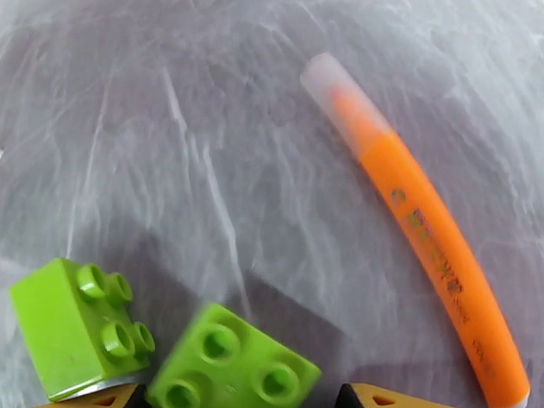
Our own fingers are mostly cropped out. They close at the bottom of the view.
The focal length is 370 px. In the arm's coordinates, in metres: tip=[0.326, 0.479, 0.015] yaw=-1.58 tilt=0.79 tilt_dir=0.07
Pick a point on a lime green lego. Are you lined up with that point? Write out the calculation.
Lime green lego: at (229, 386)
Spot straight below the gripper: (247, 402)
Gap right in the picture ≈ -0.003 m
Gap up in the picture ≈ 0.007 m
Picture right, in the arm's axes = (cos(yaw), sin(yaw)) = (cos(-1.58), sin(-1.58)) = (-0.009, -1.000)
Picture up, in the arm's axes = (-sin(yaw), cos(yaw)) = (1.000, -0.009)
Move = gap right × picture right + gap up × picture up = -0.003 × (-0.009, -1.000) + 0.007 × (1.000, -0.009) = (0.007, 0.003) m
Target = tip + move = (0.326, 0.479) + (0.007, 0.003) = (0.333, 0.482) m
Distance to move = √(0.007² + 0.003²) = 0.008 m
Lined up (within 0.02 m)? 0.008 < 0.02, so yes
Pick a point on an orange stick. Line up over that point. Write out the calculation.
Orange stick: at (402, 183)
Spot straight below the gripper: (247, 402)
Gap right in the picture ≈ 0.045 m
Gap up in the picture ≈ 0.058 m
Picture right, in the arm's axes = (cos(yaw), sin(yaw)) = (cos(-1.58), sin(-1.58)) = (-0.009, -1.000)
Picture up, in the arm's axes = (-sin(yaw), cos(yaw)) = (1.000, -0.009)
Move = gap right × picture right + gap up × picture up = 0.045 × (-0.009, -1.000) + 0.058 × (1.000, -0.009) = (0.058, -0.046) m
Target = tip + move = (0.326, 0.479) + (0.058, -0.046) = (0.384, 0.433) m
Distance to move = √(0.058² + (-0.046)²) = 0.074 m
Already lined up (within 0.02 m)? 0.074 ≥ 0.02, so no
